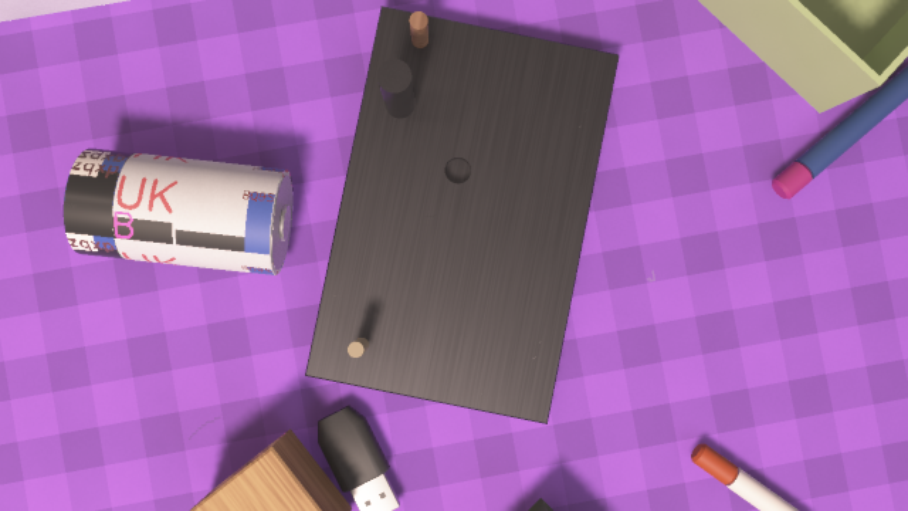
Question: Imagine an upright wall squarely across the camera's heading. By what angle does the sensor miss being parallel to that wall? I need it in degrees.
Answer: 88°

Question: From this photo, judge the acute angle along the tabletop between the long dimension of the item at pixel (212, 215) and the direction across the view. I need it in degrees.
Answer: 6°

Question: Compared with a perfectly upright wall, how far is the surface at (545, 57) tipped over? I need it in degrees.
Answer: 90°

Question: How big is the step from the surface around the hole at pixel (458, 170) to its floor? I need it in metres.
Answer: 0.004 m

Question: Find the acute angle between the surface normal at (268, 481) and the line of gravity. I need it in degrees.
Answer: 0°

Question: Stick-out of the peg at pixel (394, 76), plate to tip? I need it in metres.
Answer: 0.036 m

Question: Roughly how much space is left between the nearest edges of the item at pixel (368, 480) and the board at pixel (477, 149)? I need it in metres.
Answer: 0.007 m

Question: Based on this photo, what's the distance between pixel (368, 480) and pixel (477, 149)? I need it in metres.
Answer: 0.111 m

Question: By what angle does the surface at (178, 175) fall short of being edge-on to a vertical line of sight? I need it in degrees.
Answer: 52°

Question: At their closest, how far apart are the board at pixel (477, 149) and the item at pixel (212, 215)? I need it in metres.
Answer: 0.014 m

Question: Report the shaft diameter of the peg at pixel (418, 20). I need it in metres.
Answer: 0.006 m

